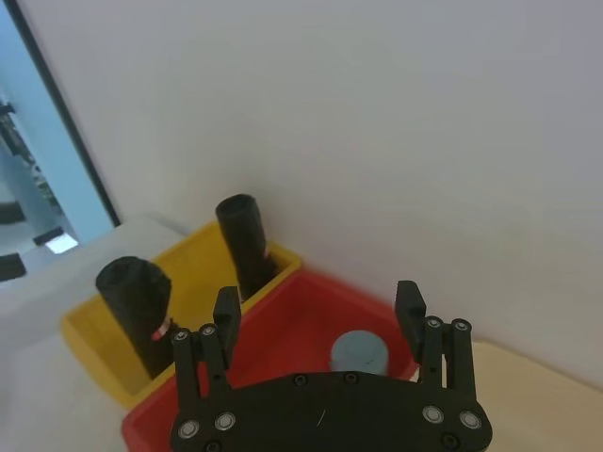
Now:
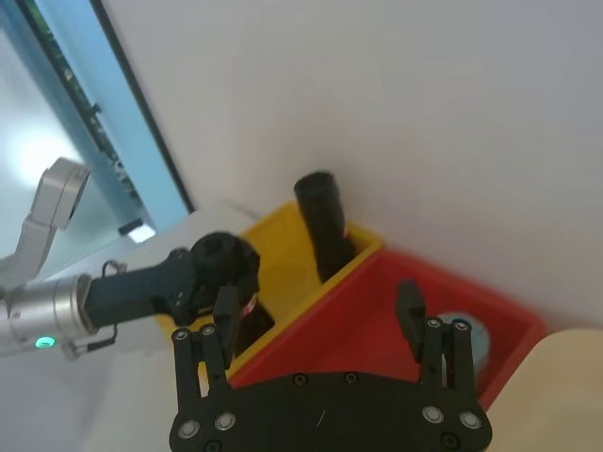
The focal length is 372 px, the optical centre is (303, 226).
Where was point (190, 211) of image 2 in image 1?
[116, 224]
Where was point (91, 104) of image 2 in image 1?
[4, 104]
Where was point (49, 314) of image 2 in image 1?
out of view
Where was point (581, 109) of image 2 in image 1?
[456, 157]
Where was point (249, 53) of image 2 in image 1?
[175, 74]
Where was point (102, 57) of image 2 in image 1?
[16, 55]
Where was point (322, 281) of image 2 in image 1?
[244, 298]
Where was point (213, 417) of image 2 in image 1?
on the gripper
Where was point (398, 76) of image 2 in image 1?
[312, 112]
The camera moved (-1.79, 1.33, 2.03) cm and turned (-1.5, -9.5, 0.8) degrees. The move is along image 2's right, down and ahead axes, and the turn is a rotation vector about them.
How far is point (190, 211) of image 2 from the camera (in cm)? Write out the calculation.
In image 1: (116, 224)
Lens distortion: small
With the camera's turn undone = (116, 224) rotated by (1.5, 9.5, -0.8) degrees = (188, 217)
Shift in y = 217 - 211 = 6 px, too small to triangulate
Depth ~ 95.0 cm
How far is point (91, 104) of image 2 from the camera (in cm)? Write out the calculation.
In image 1: (4, 104)
Lens distortion: small
With the camera's turn undone = (4, 104) rotated by (1.5, 9.5, -0.8) degrees = (91, 110)
Shift in y = 110 - 104 = 6 px, too small to triangulate
Depth ~ 129.3 cm
